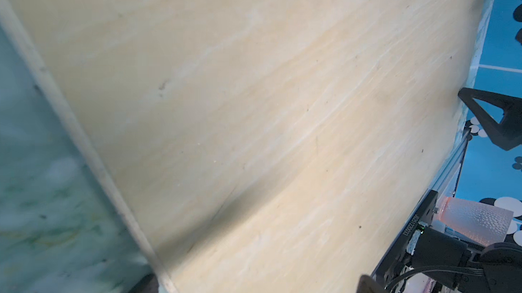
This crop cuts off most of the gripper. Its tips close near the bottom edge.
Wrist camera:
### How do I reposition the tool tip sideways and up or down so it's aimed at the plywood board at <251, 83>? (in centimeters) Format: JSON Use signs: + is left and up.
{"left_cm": 0.0, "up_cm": 6.8}

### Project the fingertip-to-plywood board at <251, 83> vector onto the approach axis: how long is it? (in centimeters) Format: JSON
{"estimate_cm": 3.5}

